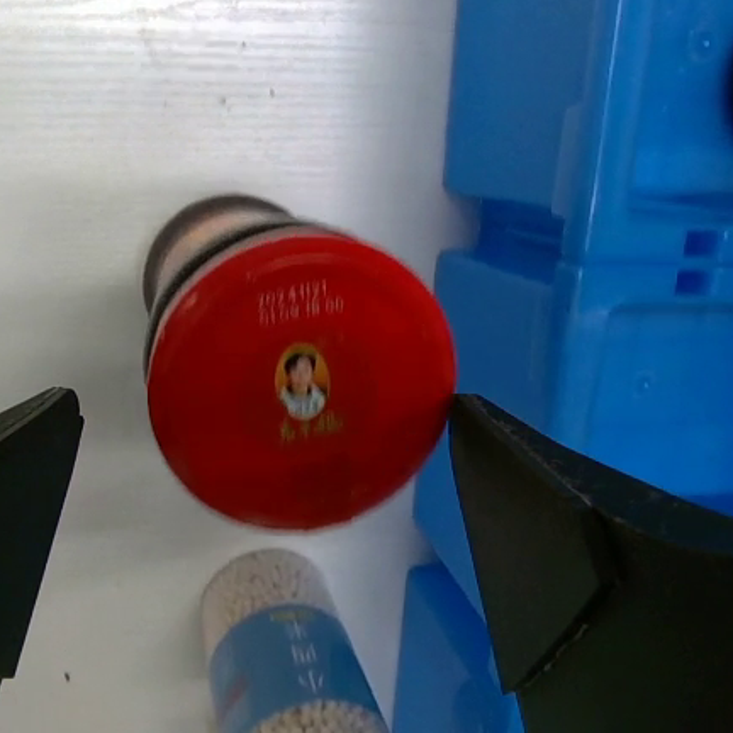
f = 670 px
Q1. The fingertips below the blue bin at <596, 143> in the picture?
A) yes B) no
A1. A) yes

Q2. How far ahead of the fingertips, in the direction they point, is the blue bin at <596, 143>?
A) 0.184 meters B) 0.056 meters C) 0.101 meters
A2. B) 0.056 meters

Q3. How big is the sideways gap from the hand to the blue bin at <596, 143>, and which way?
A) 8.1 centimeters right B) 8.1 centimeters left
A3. A) 8.1 centimeters right

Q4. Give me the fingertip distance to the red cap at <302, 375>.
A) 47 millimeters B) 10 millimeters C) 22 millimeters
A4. C) 22 millimeters

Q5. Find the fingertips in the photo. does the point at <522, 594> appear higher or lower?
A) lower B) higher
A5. A) lower

